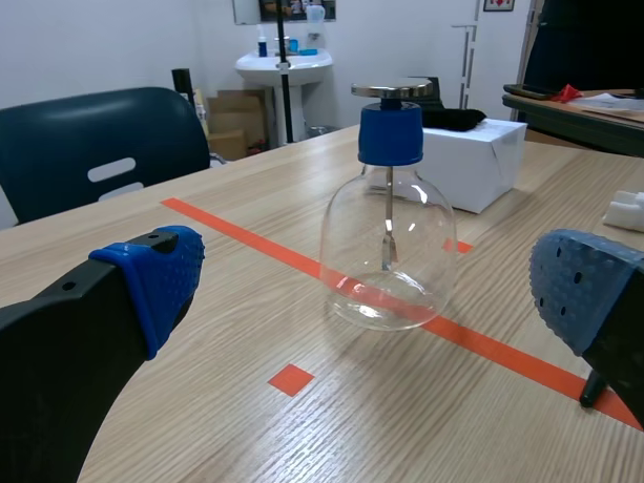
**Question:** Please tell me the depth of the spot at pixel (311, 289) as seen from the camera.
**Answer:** Approximately 32.8 cm.

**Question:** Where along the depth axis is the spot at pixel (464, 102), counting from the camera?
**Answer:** Approximately 247.2 cm.

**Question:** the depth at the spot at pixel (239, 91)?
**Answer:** Approximately 250.8 cm.

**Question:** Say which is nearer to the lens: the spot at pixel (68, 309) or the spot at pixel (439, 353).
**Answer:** The spot at pixel (68, 309).

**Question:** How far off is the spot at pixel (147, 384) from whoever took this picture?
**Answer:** Approximately 24.4 cm.

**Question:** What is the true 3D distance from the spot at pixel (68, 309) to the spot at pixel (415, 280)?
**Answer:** Approximately 20.8 cm.

